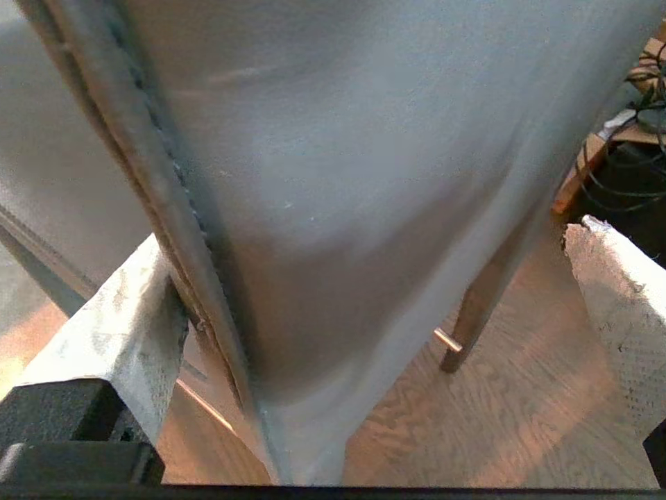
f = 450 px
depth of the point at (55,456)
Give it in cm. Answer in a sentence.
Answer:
The estimated depth of the point at (55,456) from the camera is 6.9cm.
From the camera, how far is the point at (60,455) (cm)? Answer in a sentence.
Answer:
The camera sees the point at (60,455) at a depth of 6.9cm.
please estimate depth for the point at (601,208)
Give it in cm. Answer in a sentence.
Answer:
Judging by eye, the point at (601,208) is 81.5cm from the camera.
